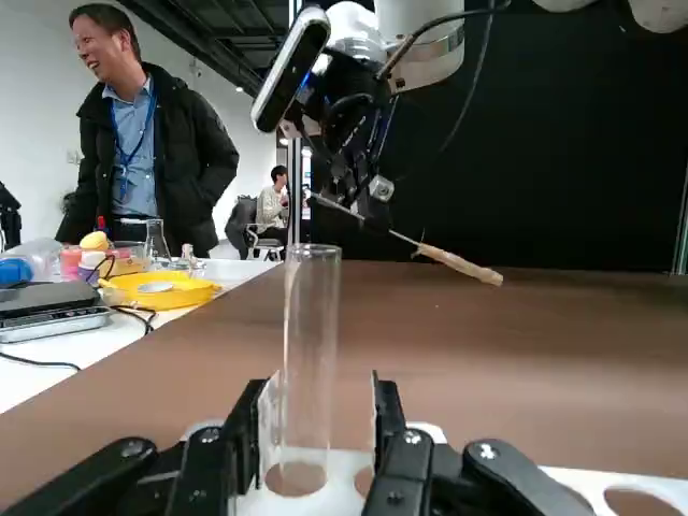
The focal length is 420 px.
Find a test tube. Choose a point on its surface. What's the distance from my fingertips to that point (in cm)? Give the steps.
Where the fingertips would meet: pixel (323, 399), depth ≈ 15.6 cm
Test tube: pixel (312, 284), depth ≈ 14.7 cm
Ahead = object depth - fingertip depth = 14.7 - 15.6 = -0.9 cm
Right of the fingertips ≈ -0.4 cm
Down from the fingertips ≈ -4.3 cm
Total distance = √(ahead² + right² + down²) = √((-0.9)² + (-0.4)² + (-4.3)²) = 4.4 cm
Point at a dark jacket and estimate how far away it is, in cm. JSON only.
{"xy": [197, 156], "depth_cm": 133.5}
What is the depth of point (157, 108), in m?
1.26
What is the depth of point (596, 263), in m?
1.24
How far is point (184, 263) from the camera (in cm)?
94.7
